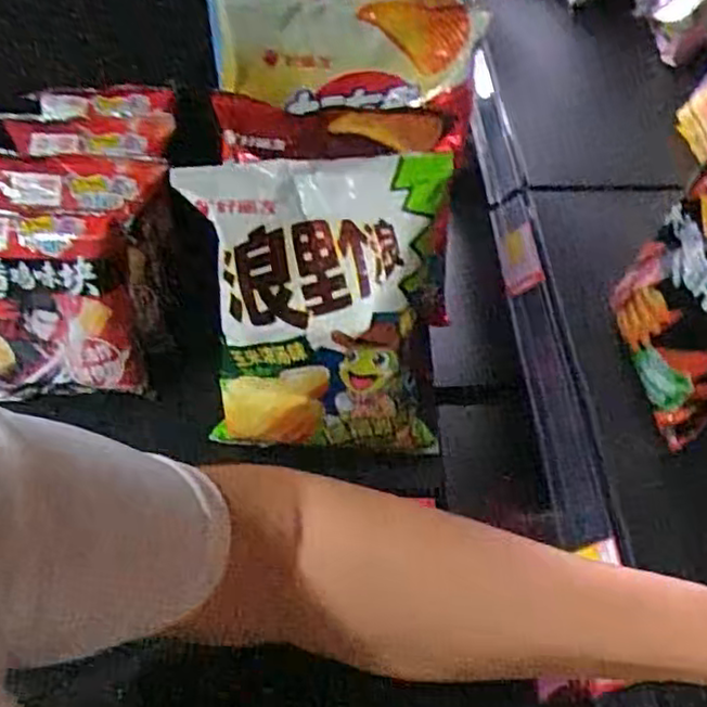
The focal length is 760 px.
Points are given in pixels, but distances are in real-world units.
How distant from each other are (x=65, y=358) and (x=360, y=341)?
22.8 cm

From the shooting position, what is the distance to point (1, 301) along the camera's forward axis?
1.763 feet

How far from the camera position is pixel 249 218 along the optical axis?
47.0 cm

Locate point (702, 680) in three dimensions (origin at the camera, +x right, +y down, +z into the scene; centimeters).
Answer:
(15.8, 14.8, 34.1)

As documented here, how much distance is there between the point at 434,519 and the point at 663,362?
10.44 inches

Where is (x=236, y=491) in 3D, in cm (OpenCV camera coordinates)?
(-5.7, 6.8, 37.0)

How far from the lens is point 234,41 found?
0.572m

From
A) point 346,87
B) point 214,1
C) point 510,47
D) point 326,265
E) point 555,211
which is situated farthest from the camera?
point 510,47

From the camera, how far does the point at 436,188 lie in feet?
1.550

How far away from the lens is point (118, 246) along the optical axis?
0.531 metres

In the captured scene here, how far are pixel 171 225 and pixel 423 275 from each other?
211 mm

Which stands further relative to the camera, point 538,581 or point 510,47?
point 510,47

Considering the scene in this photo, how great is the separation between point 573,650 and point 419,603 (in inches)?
2.91

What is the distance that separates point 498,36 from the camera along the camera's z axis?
3.572ft

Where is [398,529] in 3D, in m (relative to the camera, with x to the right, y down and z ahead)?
(0.022, 0.087, 0.375)

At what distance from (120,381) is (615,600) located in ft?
1.249

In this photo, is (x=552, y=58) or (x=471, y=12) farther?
(x=552, y=58)

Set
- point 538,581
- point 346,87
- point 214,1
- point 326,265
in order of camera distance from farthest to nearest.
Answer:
point 346,87 > point 214,1 > point 326,265 > point 538,581

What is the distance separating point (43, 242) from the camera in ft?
1.719

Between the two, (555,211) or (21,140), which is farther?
(555,211)

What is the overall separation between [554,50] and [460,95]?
1.932 feet

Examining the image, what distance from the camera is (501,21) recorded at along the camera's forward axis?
1099 millimetres

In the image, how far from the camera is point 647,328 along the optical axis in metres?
0.567
